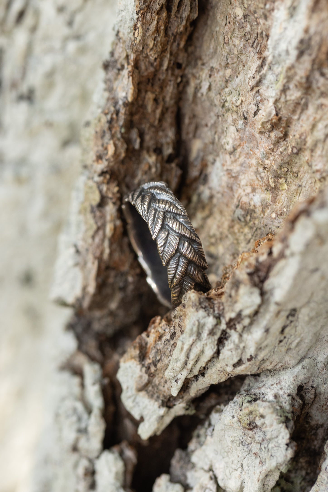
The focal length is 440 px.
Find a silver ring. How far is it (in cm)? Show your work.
Position in the image: (167, 242)
Edge pixels: (141, 185), (185, 292)
Apparent size = sqrt((185 - 141)^2 + (292 - 185)^2) = 116 px
True size: about 1.9 cm
Distance from the camera = focal length * true size / apparent size = 440 * 1.9 / 116 = 7.2 cm
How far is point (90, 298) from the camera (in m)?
0.10
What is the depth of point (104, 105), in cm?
8.3
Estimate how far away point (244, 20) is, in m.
0.07
